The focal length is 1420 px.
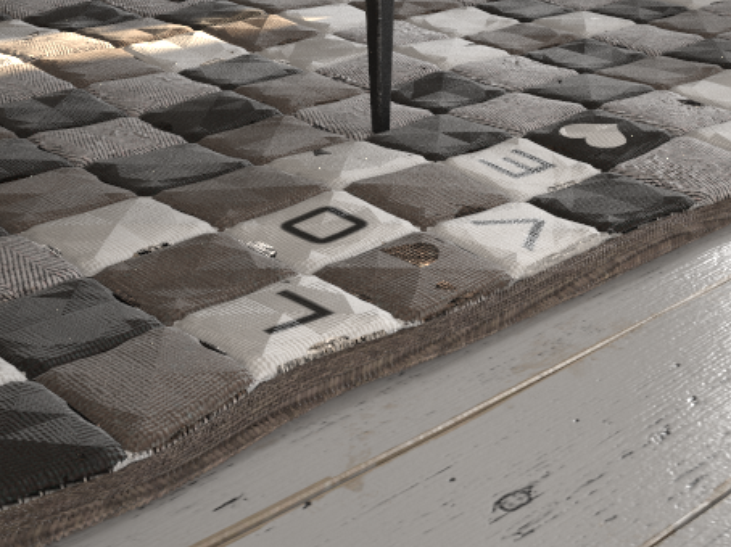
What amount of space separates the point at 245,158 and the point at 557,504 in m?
0.54

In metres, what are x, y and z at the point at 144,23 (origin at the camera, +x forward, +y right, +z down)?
(1.64, -0.25, -0.29)

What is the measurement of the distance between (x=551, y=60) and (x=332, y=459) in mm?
788

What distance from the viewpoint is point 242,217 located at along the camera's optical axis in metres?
1.09

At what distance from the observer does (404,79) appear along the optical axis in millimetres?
1441

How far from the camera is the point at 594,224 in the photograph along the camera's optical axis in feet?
3.54

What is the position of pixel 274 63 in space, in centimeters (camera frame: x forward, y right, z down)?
(150, -10, -22)

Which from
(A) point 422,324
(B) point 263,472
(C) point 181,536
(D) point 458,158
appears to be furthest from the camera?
(D) point 458,158

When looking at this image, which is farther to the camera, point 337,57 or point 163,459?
point 337,57

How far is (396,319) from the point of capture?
939 mm

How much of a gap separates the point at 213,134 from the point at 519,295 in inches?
16.6

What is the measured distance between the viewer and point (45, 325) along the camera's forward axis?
935 mm

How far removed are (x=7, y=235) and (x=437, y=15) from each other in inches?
29.8

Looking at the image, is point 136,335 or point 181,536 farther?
point 136,335

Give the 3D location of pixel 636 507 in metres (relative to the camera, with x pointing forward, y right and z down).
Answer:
(0.78, 0.15, 0.13)

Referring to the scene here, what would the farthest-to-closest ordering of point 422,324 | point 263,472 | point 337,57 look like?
point 337,57
point 422,324
point 263,472

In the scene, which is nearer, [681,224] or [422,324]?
[422,324]

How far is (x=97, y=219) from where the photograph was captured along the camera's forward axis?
42.9 inches

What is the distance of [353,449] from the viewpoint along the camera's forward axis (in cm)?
84

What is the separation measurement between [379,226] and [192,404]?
0.27 m

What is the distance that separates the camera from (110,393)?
2.79 ft

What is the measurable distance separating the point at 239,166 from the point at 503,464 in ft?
1.52

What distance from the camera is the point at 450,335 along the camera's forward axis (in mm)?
933
